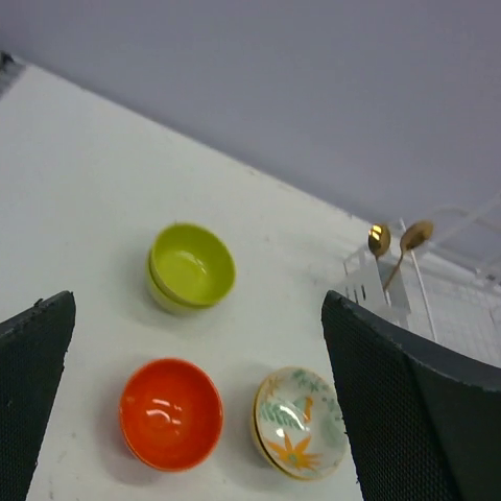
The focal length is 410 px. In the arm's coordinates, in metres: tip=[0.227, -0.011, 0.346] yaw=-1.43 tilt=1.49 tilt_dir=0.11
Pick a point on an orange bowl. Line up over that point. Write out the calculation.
Orange bowl: pixel (171, 414)
Where the gripper would land: (65, 469)
Gap right in the picture ≈ 0.098 m
Gap up in the picture ≈ 0.056 m
Picture right, in the arm's axes = (cos(yaw), sin(yaw)) = (cos(-1.43), sin(-1.43)) = (0.140, -0.990)
Picture up, in the arm's axes = (-sin(yaw), cos(yaw)) = (0.990, 0.140)
Move = gap right * picture right + gap up * picture up = 0.098 * (0.140, -0.990) + 0.056 * (0.990, 0.140) = (0.069, -0.089) m
New position = tip + move = (0.227, -0.011) + (0.069, -0.089) = (0.296, -0.100) m
Distance to move = sqrt(0.069^2 + (-0.089)^2) = 0.113 m
Lined up already (within 0.02 m)? 0.113 >= 0.02, so no
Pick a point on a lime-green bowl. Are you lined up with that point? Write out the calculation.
Lime-green bowl: pixel (192, 265)
Where the gripper would land: (65, 469)
Gap right in the picture ≈ 0.110 m
Gap up in the picture ≈ 0.250 m
Picture right, in the arm's axes = (cos(yaw), sin(yaw)) = (cos(-1.43), sin(-1.43)) = (0.140, -0.990)
Picture up, in the arm's axes = (-sin(yaw), cos(yaw)) = (0.990, 0.140)
Move = gap right * picture right + gap up * picture up = 0.110 * (0.140, -0.990) + 0.250 * (0.990, 0.140) = (0.263, -0.074) m
New position = tip + move = (0.227, -0.011) + (0.263, -0.074) = (0.490, -0.085) m
Distance to move = sqrt(0.263^2 + (-0.074)^2) = 0.273 m
Lined up (within 0.02 m)? 0.273 >= 0.02, so no
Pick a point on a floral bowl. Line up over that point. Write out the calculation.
Floral bowl: pixel (299, 433)
Where the gripper would land: (65, 469)
Gap right in the picture ≈ 0.264 m
Gap up in the picture ≈ 0.052 m
Picture right, in the arm's axes = (cos(yaw), sin(yaw)) = (cos(-1.43), sin(-1.43)) = (0.140, -0.990)
Picture up, in the arm's axes = (-sin(yaw), cos(yaw)) = (0.990, 0.140)
Move = gap right * picture right + gap up * picture up = 0.264 * (0.140, -0.990) + 0.052 * (0.990, 0.140) = (0.088, -0.254) m
New position = tip + move = (0.227, -0.011) + (0.088, -0.254) = (0.315, -0.265) m
Distance to move = sqrt(0.088^2 + (-0.254)^2) = 0.269 m
Lined up already (within 0.02 m)? 0.269 >= 0.02, so no
